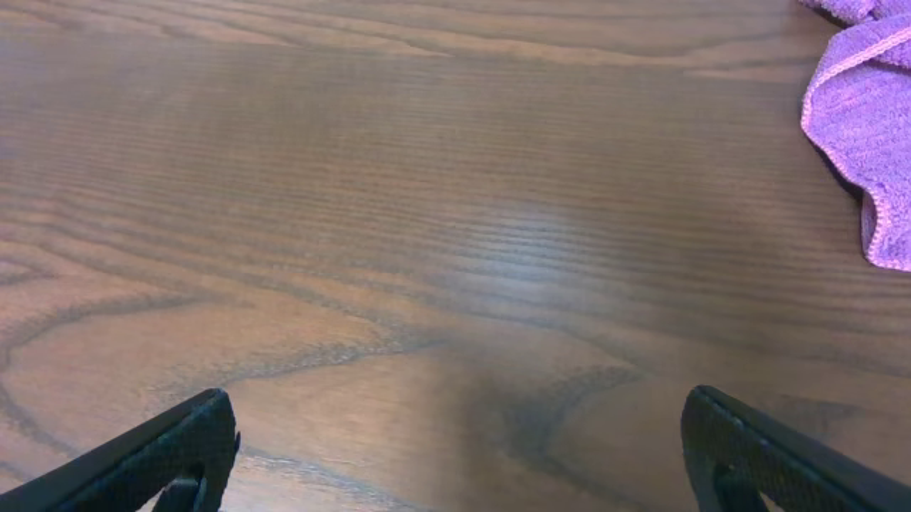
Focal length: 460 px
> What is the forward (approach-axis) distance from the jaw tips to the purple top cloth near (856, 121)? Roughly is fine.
approximately 0.16 m
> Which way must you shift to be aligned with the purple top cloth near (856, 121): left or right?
right
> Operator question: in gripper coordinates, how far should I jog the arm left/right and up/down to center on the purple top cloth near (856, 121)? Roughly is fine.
right by 0.20 m, up by 0.04 m
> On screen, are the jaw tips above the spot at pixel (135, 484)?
yes
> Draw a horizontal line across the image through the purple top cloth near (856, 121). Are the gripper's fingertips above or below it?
below
